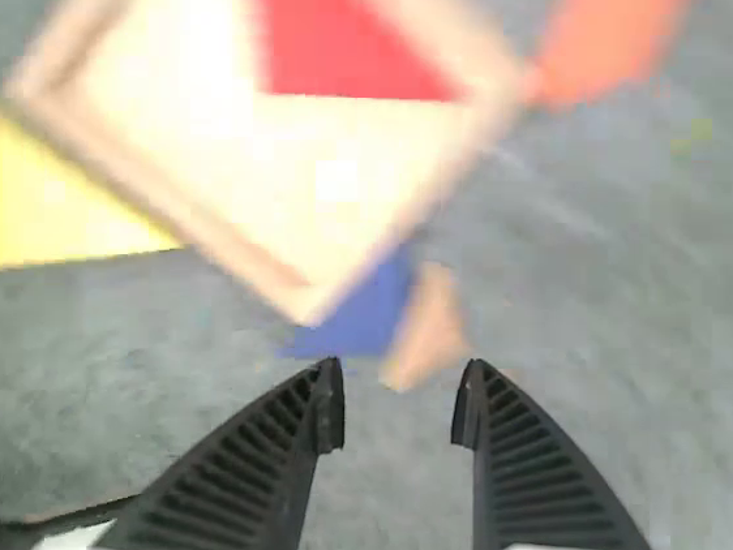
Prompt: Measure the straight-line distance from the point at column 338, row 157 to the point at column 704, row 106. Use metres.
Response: About 0.131 metres.

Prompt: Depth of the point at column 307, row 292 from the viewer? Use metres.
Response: 0.217 metres.

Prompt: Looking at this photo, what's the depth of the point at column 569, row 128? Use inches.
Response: Around 8.3 inches.

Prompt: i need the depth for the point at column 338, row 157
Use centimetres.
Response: Its depth is about 20.6 centimetres.

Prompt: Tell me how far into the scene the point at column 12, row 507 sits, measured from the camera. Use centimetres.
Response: Close to 24.4 centimetres.

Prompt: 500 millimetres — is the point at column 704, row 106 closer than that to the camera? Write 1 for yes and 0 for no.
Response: 1

